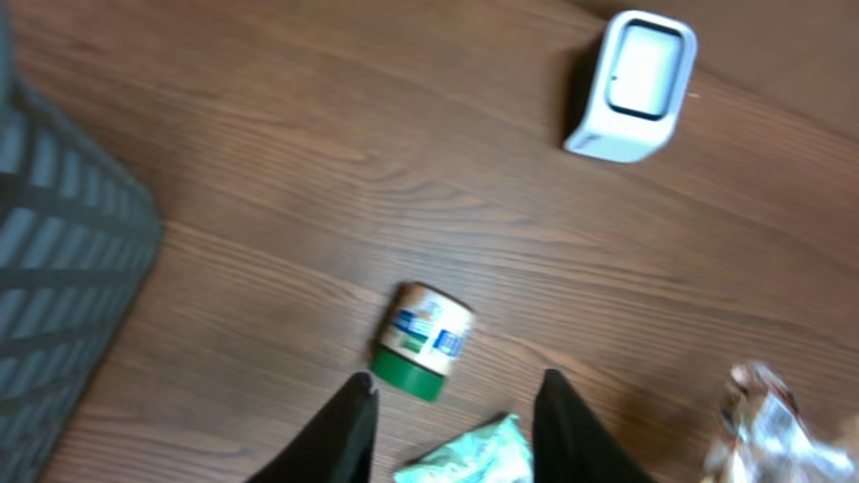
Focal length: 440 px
Moving straight along its axis, the tool tip reaches the level of the grey basket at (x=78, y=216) after 126 millimeters.
The lateral move that lines the hand up with the grey basket is 175 millimeters left.
